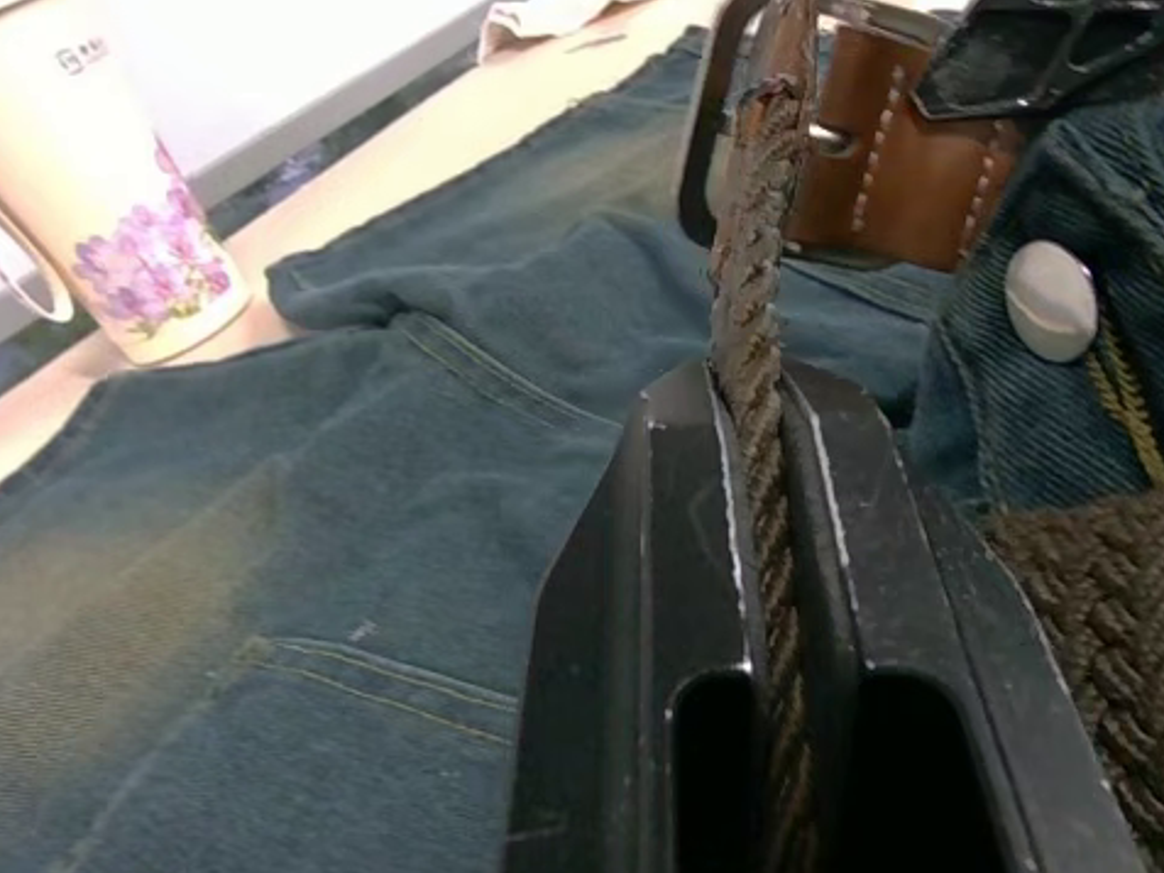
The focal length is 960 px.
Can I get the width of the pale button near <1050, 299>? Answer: The width across the pale button near <1050, 299> works out to 12 millimetres.
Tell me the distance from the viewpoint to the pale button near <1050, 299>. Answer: Seen from the camera, the pale button near <1050, 299> lies at a depth of 131 millimetres.
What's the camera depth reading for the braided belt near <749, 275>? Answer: The camera sees the braided belt near <749, 275> at a depth of 86 millimetres.
